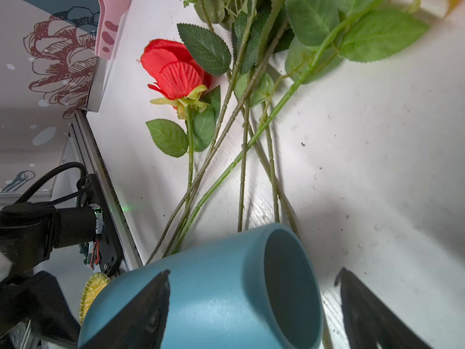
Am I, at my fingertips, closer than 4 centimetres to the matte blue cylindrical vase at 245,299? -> yes
